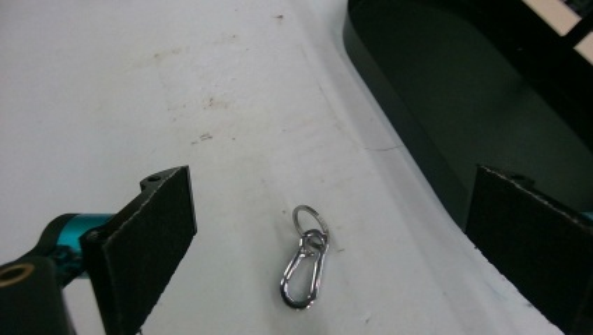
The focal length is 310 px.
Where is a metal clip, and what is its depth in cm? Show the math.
Pixel: (313, 243)
Edges: (296, 307), (314, 210)
Size in the image = sqrt((314 - 296)^2 + (307 - 210)^2) = 99 px
True size ≈ 6.1 cm
Distance from the camera = focal length * true size / size in the image = 310 * 6.1 / 99 = 19.1 cm
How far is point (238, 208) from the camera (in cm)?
20.5
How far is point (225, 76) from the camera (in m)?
0.26
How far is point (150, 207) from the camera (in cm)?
7.3
